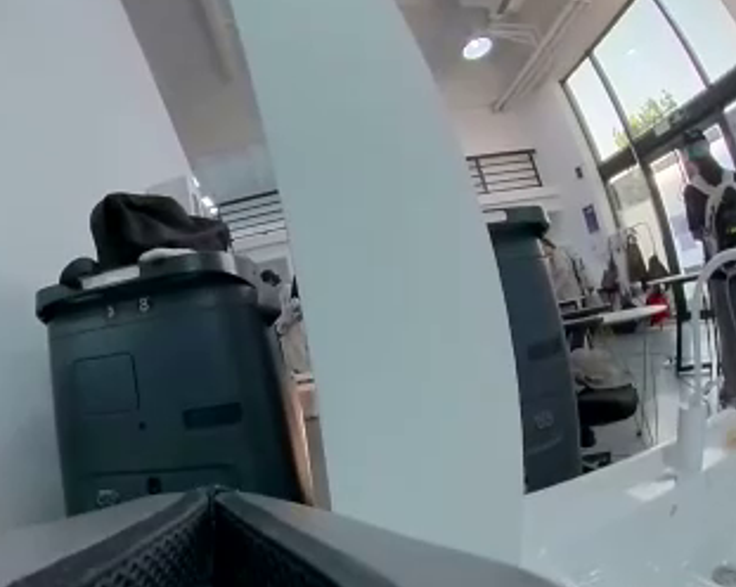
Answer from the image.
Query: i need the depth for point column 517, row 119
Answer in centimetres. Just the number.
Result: 651.9
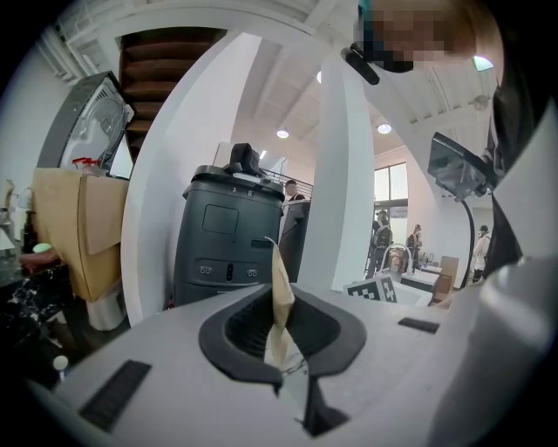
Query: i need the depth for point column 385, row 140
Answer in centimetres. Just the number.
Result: 409.0
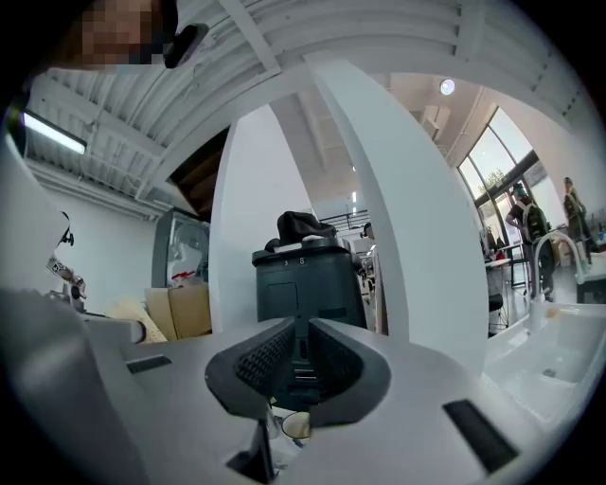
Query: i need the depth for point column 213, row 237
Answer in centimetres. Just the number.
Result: 74.3
